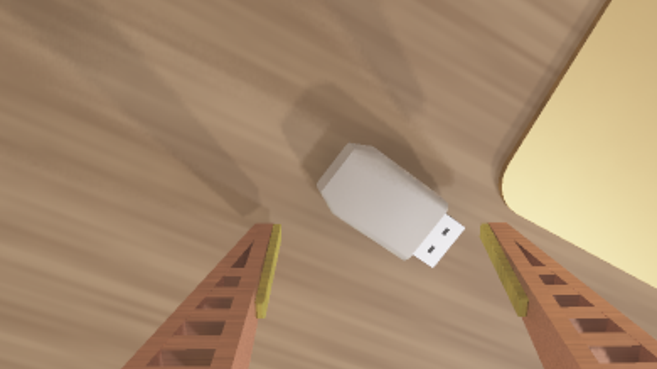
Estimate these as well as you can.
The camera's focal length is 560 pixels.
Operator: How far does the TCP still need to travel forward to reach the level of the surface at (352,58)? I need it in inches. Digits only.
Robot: 0.4
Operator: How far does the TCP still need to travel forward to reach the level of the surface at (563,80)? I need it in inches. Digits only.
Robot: 0.8
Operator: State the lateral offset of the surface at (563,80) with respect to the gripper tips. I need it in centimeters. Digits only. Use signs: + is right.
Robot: 5.0
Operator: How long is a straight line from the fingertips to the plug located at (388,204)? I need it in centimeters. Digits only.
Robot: 0.7
